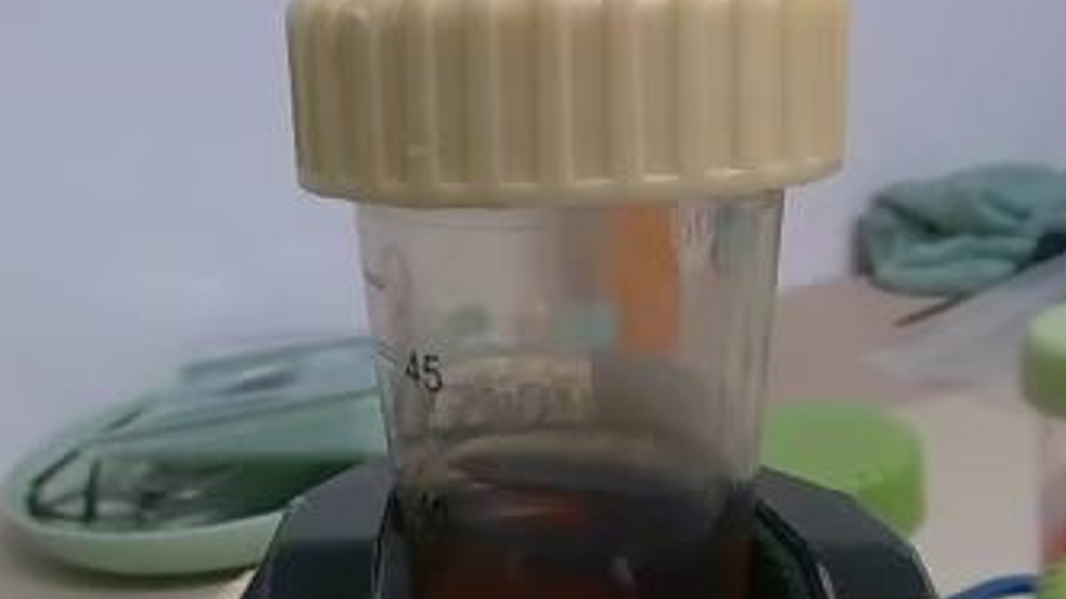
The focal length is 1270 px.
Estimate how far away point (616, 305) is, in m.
0.073
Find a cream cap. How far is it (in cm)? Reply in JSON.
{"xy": [616, 81], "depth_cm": 6.6}
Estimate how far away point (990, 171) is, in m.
0.751
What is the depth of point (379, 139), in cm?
7.1
